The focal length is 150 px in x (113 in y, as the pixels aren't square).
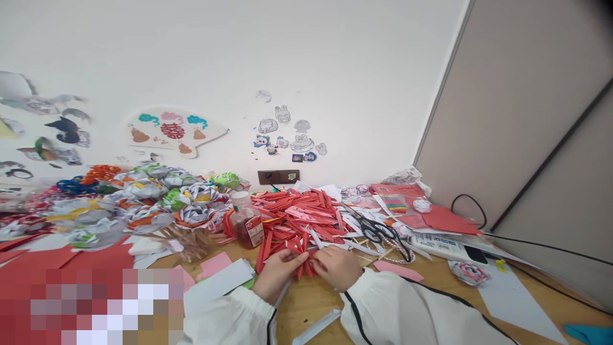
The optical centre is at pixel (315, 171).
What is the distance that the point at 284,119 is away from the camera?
54.3 centimetres

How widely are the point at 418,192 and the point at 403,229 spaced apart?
32.1 cm

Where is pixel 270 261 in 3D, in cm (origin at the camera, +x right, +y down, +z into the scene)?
(-8.7, 23.4, 29.8)

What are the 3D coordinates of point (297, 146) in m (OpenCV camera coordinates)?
(-0.069, -0.128, 0.593)

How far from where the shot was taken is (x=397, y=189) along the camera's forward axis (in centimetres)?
65.5

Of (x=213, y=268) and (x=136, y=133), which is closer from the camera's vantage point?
(x=213, y=268)

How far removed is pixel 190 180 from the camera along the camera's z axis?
11.91 inches

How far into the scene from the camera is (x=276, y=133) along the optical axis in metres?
0.564

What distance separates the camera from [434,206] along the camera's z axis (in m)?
0.565

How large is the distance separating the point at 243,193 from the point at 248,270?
21.4 centimetres

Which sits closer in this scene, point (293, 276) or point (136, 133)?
point (293, 276)

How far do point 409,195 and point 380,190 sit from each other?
0.128m

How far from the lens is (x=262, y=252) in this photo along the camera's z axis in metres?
0.381

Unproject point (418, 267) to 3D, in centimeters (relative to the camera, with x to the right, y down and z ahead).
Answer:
(23.6, 29.2, 35.0)

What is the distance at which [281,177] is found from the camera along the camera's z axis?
644 millimetres

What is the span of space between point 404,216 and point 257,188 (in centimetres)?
57.9

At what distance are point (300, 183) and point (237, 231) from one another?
12.70 inches

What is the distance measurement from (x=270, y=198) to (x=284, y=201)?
6.8 cm

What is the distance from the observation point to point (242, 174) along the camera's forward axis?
629mm

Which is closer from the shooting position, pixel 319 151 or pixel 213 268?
pixel 213 268

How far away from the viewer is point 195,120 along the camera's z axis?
0.508 metres
